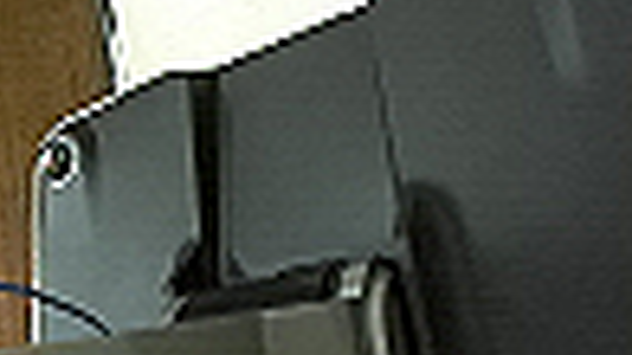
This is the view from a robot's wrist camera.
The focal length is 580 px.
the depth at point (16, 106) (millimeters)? approx. 1130 millimeters
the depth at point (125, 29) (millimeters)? approx. 991 millimeters
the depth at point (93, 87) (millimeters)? approx. 1041 millimeters
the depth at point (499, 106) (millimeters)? approx. 422 millimeters
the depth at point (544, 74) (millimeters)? approx. 416 millimeters
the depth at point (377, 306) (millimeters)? approx. 353 millimeters
